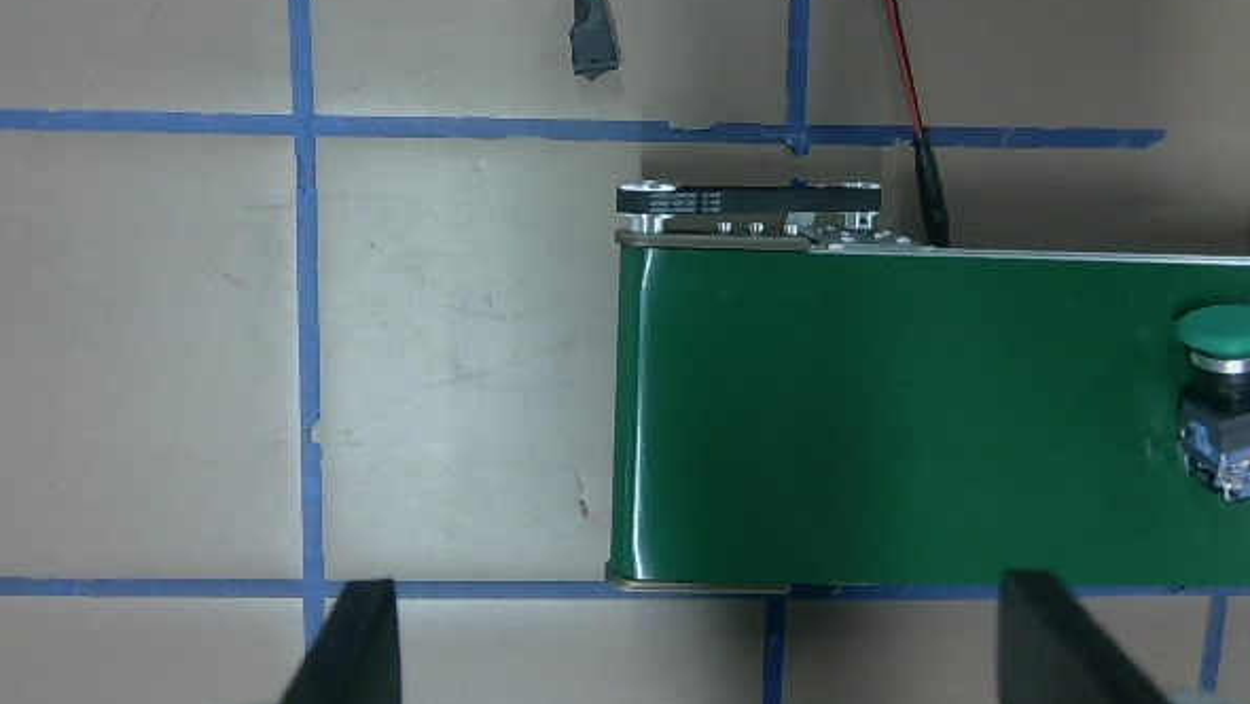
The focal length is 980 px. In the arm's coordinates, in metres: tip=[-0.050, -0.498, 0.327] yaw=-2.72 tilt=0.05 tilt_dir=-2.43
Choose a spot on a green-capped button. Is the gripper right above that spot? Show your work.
Green-capped button: at (1227, 329)
Going straight down, the gripper lands at: (619, 317)
Offset right in the image ≈ 0.259 m
Offset up in the image ≈ -0.010 m
Image right, in the arm's axes = (cos(yaw), sin(yaw)) = (cos(-2.72), sin(-2.72)) = (-0.912, -0.409)
Image up, in the arm's axes = (-sin(yaw), cos(yaw)) = (0.409, -0.912)
Move = offset right * image right + offset up * image up = 0.259 * (-0.912, -0.409) + (-0.010) * (0.409, -0.912) = (-0.240, -0.097) m
New position = tip + move = (-0.050, -0.498) + (-0.240, -0.097) = (-0.290, -0.595) m
Distance to move = sqrt((-0.240)^2 + (-0.097)^2) = 0.259 m
Lined up (within 0.02 m)? 0.259 >= 0.02, so no
